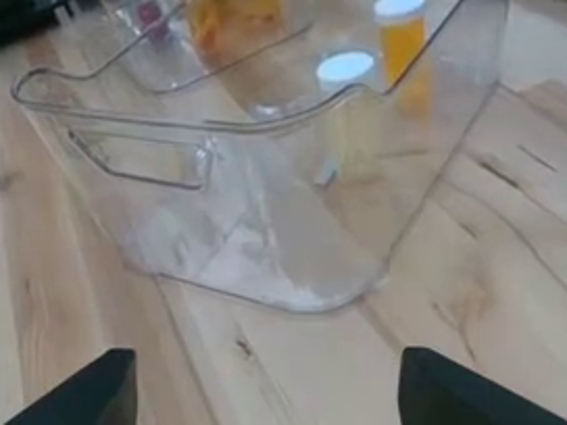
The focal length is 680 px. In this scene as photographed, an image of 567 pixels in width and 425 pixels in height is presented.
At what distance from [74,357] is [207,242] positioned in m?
0.09

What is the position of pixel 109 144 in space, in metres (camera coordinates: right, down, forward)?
(-0.073, -0.028, 0.280)

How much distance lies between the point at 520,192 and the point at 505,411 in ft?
0.93

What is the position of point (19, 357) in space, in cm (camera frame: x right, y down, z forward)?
(-12.9, 7.1, 31.6)

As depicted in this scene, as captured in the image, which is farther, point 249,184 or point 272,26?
point 272,26

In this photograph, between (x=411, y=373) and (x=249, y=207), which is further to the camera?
(x=249, y=207)

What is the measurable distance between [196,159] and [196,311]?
0.298 feet

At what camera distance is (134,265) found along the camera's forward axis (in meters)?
0.35

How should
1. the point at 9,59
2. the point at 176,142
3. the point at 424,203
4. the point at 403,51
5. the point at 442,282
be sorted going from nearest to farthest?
the point at 176,142 → the point at 442,282 → the point at 424,203 → the point at 403,51 → the point at 9,59

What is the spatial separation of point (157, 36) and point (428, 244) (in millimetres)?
265

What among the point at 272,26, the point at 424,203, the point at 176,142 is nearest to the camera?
the point at 176,142

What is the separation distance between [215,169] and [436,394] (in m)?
0.18

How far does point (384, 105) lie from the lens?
0.28 meters

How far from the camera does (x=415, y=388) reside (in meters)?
0.10

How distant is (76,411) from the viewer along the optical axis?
80 mm

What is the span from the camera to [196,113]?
1.555 feet

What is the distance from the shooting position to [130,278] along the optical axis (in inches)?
13.78

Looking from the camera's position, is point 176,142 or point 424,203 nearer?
point 176,142

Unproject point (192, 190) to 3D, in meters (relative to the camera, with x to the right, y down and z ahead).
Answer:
(-0.037, -0.009, 0.276)

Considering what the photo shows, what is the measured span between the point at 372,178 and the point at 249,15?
0.26 metres

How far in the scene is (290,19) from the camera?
1.745ft

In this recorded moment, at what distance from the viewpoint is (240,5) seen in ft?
1.66

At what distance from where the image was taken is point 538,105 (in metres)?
0.41
